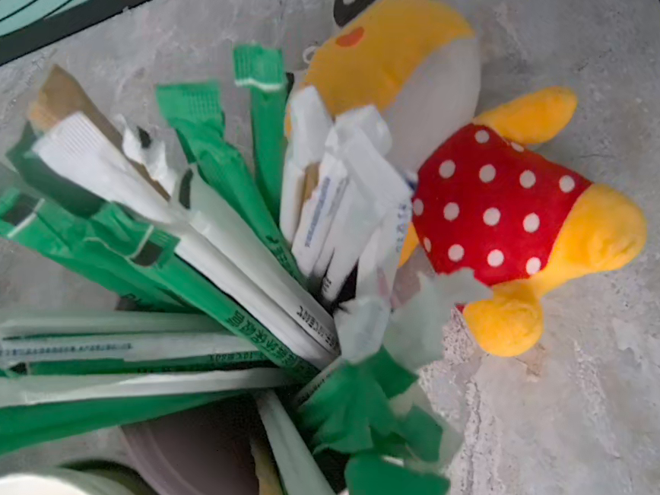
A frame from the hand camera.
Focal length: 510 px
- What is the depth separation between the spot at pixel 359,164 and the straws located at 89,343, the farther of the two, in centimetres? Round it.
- About 5 centimeters.
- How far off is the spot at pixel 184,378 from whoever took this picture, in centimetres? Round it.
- About 18 centimeters.
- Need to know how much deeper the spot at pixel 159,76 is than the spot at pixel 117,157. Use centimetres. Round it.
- About 26 centimeters.
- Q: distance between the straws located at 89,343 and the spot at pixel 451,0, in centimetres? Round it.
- About 32 centimeters.
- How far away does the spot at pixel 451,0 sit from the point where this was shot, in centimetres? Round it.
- About 37 centimeters.
